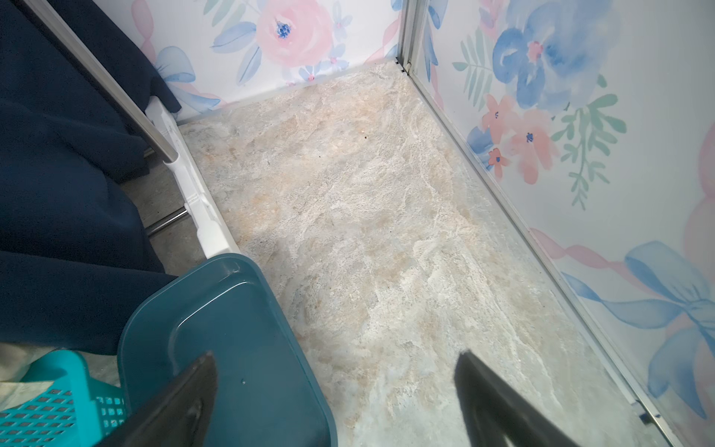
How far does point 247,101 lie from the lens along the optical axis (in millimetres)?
522

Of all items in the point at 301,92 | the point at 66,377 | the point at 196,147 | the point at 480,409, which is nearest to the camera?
the point at 480,409

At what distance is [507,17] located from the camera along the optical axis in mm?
319

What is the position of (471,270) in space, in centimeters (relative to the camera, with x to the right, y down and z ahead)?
(17.8, 6.0, 34.4)

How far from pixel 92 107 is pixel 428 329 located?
476 millimetres

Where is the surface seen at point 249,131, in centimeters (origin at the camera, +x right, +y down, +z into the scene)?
(-17.8, -16.5, 48.2)

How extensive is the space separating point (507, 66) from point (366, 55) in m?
0.309

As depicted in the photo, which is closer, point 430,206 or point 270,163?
point 430,206

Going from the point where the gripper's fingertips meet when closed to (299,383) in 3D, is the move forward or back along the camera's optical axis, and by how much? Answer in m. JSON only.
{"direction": "forward", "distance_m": 0.197}

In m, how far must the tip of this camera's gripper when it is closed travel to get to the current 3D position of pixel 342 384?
0.233

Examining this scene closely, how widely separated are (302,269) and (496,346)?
0.856 feet

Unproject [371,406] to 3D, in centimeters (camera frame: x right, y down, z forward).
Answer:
(3.3, 19.2, 28.2)

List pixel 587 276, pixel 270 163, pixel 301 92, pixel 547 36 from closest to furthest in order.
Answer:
1. pixel 547 36
2. pixel 587 276
3. pixel 270 163
4. pixel 301 92

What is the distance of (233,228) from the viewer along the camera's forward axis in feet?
1.283

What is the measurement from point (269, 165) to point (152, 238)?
213 millimetres

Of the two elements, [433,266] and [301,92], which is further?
[301,92]

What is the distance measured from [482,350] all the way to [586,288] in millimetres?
163

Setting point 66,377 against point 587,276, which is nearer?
point 66,377

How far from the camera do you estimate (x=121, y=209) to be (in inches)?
11.90

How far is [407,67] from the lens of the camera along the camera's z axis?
0.546 metres

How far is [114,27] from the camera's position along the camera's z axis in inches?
15.39

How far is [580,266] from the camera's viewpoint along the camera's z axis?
1.061 feet

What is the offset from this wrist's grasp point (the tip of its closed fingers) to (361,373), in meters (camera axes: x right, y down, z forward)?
(0.023, 0.115, 0.200)

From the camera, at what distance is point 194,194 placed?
1.218 feet

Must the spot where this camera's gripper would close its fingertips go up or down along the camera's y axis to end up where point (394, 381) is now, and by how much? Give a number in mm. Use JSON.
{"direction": "down", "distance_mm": 120}

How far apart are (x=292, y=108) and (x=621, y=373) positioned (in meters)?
0.607

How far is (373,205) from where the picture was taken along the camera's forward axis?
1.295 feet
